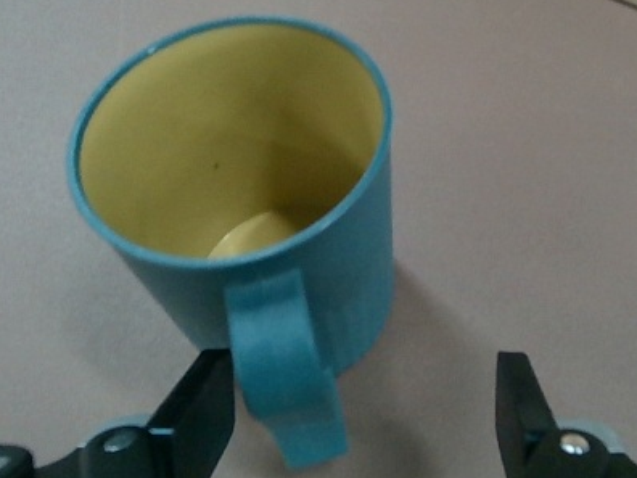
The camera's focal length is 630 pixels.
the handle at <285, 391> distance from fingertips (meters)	0.036
